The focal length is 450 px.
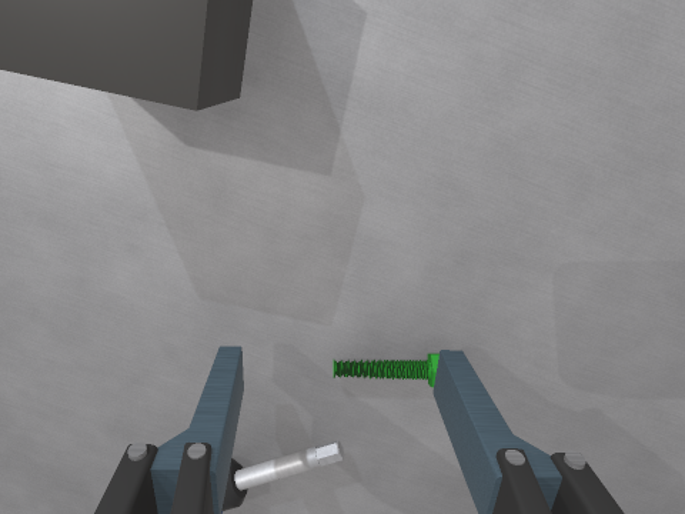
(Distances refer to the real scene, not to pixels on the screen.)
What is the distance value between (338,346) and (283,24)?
119mm

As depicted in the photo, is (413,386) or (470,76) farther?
(413,386)

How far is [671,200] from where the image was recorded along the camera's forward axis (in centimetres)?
16.4

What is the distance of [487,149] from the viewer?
157 millimetres

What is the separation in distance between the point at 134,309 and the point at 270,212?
0.072 m

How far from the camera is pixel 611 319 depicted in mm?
182

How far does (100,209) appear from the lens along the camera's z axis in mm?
163

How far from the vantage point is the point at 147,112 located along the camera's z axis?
0.493 feet

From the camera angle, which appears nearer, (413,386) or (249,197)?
(249,197)

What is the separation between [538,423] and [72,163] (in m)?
0.213

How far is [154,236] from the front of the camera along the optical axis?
0.550 ft

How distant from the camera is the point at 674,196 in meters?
0.164

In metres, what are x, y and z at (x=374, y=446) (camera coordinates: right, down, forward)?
(0.014, 0.085, 0.207)

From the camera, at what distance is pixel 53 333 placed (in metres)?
0.184

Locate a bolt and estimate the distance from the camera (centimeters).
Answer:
[390, 369], 18.1 centimeters

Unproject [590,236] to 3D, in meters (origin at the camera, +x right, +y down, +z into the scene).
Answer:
(0.086, -0.007, 0.169)

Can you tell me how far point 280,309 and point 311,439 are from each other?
0.068 meters
